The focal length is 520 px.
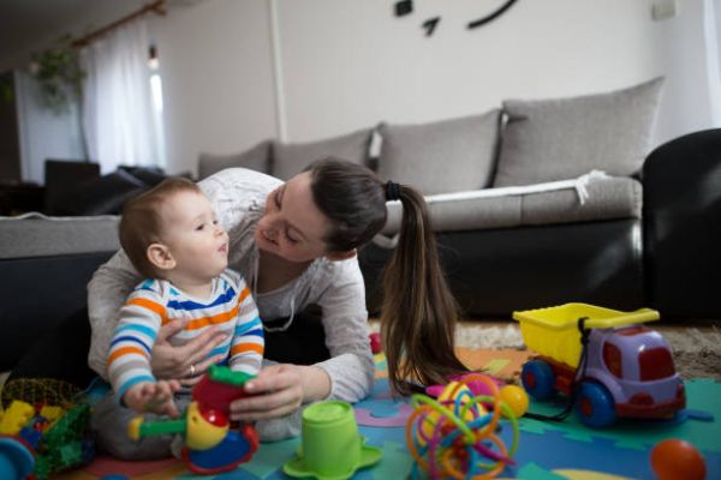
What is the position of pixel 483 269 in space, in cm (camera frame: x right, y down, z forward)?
(45, 11, 189)

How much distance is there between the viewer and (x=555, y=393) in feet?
3.53

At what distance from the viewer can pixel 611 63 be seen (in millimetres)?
2574

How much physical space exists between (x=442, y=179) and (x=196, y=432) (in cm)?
196

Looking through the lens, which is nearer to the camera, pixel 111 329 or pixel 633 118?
pixel 111 329

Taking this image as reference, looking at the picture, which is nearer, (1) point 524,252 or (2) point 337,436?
(2) point 337,436

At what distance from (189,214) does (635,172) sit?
1826 millimetres

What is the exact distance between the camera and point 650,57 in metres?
2.49

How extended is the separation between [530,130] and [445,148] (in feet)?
1.32

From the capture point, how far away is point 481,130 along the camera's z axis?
2.53 m

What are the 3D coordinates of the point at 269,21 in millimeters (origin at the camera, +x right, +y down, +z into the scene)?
(-655, -1584, 3764)

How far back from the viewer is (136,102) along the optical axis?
15.0ft

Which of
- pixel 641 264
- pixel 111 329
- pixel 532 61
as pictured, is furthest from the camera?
pixel 532 61

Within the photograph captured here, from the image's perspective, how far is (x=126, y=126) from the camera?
4.66 meters

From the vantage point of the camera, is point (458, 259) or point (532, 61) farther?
point (532, 61)

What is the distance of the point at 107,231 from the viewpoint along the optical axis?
197cm

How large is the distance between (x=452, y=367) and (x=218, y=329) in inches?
19.7

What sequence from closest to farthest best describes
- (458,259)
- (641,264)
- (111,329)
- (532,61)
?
(111,329) < (641,264) < (458,259) < (532,61)

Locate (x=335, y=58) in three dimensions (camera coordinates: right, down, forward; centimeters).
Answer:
(-16, -121, 347)

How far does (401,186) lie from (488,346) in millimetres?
736

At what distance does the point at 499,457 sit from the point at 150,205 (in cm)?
70

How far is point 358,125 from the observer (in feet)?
11.1

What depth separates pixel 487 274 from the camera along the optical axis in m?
1.88
